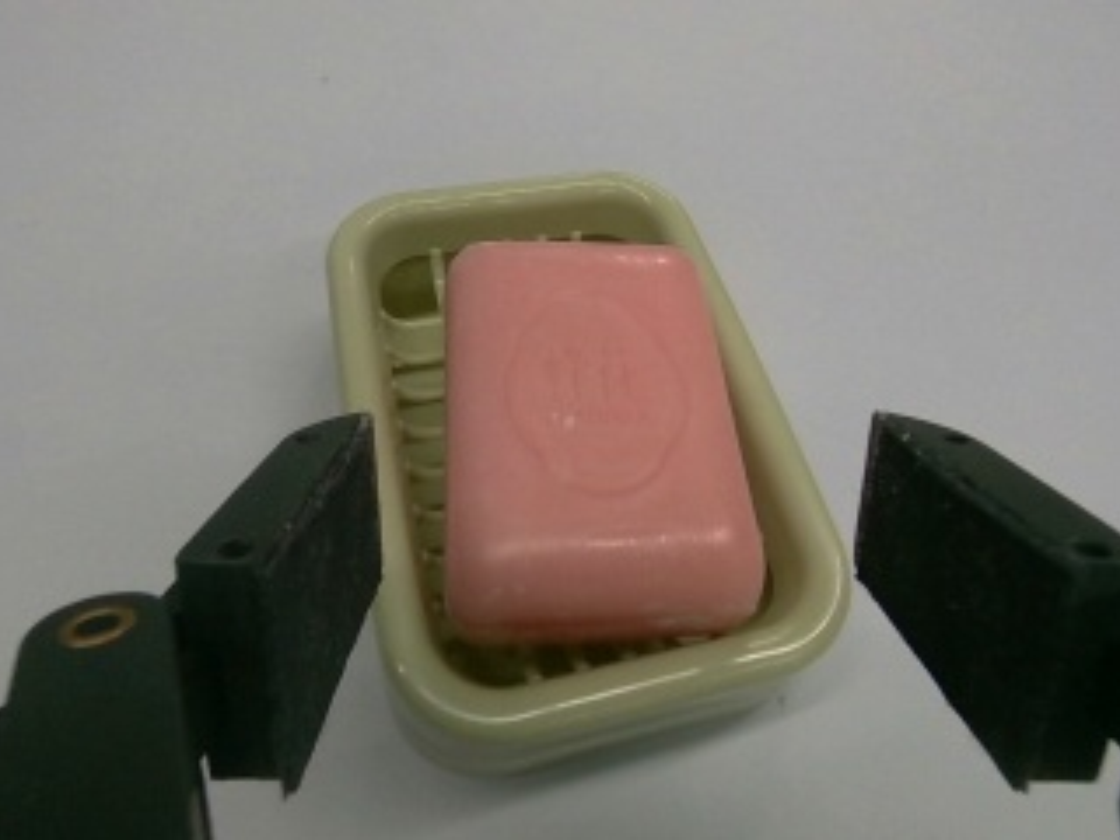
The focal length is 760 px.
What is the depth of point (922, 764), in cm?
15.0
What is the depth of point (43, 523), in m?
0.16
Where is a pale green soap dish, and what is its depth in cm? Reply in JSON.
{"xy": [505, 708], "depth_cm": 12.1}
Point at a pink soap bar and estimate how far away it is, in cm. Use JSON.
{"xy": [603, 533], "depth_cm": 12.3}
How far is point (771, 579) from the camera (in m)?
0.14
